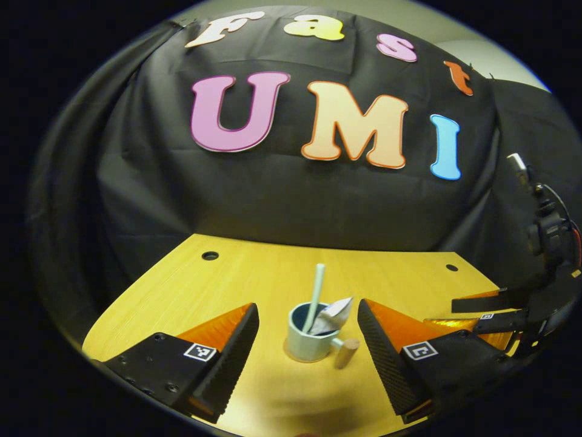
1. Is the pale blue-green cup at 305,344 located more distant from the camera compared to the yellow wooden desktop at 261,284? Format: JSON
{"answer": false}
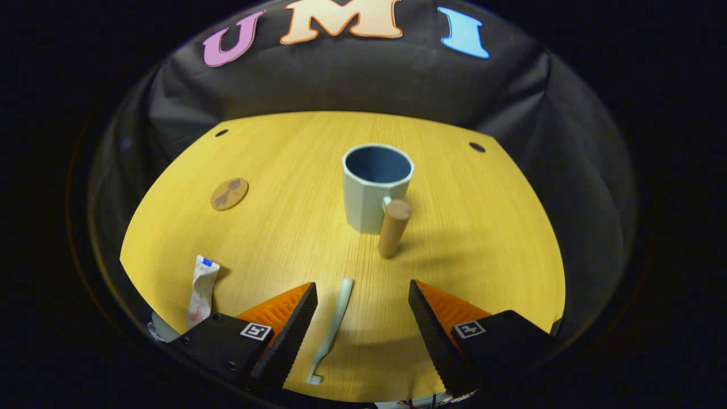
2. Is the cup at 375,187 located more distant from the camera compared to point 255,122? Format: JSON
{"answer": false}
